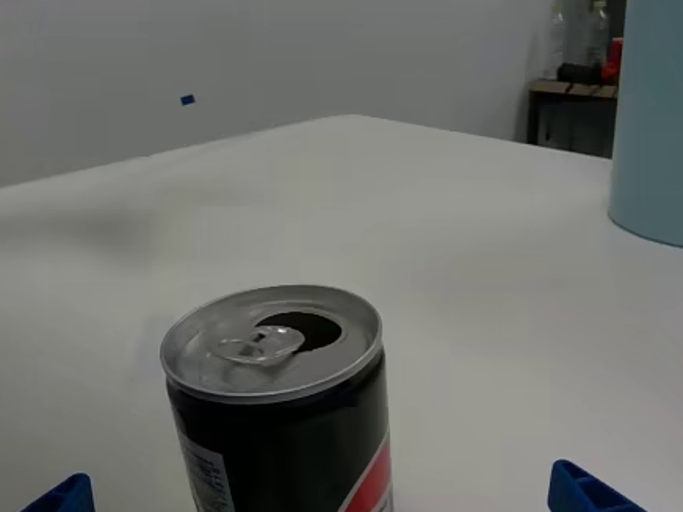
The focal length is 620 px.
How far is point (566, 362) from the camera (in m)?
0.305
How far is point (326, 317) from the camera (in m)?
0.154
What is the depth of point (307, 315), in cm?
15.5
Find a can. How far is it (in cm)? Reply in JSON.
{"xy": [284, 429], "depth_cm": 12.7}
